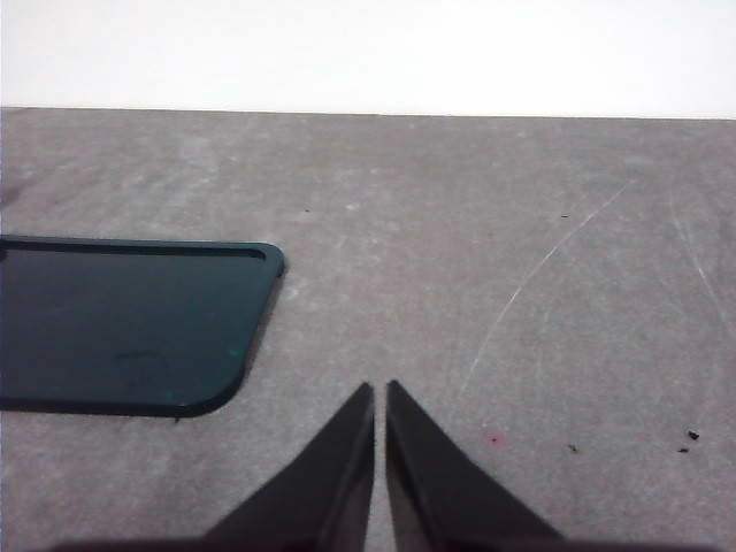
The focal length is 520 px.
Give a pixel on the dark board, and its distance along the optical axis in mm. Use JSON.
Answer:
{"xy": [125, 328], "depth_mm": 317}

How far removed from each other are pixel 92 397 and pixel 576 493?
240mm

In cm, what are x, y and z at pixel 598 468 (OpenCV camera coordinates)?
(10.2, 9.0, 24.1)

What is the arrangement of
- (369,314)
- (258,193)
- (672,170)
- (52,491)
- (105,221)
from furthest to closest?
(672,170) → (258,193) → (105,221) → (369,314) → (52,491)

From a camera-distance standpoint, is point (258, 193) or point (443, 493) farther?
point (258, 193)

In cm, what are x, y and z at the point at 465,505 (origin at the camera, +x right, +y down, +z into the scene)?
(1.2, 3.2, 7.3)

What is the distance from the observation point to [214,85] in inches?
26.55

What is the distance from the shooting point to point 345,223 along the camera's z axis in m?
0.439

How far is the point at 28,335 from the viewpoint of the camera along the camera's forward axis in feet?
1.017

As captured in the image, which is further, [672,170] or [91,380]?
[672,170]

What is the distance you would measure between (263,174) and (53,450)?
33.2 cm

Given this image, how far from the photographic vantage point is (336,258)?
39.3cm

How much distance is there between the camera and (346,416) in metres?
0.102

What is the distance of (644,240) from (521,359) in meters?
0.189

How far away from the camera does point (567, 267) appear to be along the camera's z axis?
0.384 metres

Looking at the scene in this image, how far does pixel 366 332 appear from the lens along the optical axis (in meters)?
0.320

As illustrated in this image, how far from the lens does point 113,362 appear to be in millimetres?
291

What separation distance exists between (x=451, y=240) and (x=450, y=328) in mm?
111
